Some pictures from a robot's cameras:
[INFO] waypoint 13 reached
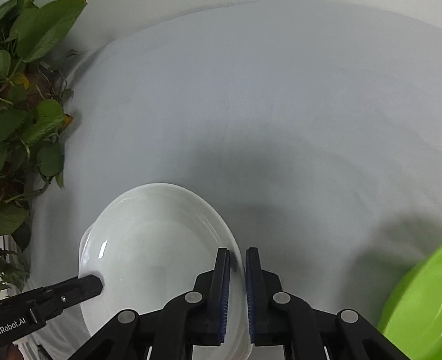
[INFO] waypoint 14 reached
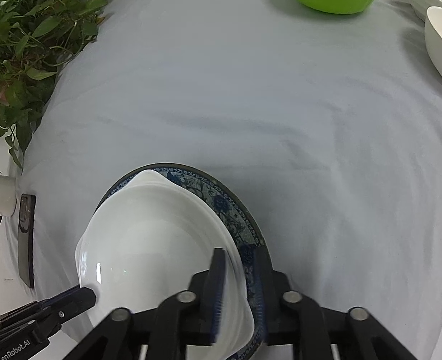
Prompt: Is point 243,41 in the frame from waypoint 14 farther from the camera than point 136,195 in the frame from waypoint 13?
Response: yes

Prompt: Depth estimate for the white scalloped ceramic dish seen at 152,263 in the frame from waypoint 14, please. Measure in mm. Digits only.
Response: 123

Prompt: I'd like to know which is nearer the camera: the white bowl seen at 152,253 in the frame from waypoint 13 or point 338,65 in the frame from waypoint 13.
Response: white bowl seen at 152,253 in the frame from waypoint 13

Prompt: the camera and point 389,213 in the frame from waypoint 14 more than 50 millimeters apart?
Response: yes

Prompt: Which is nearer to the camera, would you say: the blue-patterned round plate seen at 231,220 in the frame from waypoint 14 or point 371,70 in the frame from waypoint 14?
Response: blue-patterned round plate seen at 231,220 in the frame from waypoint 14

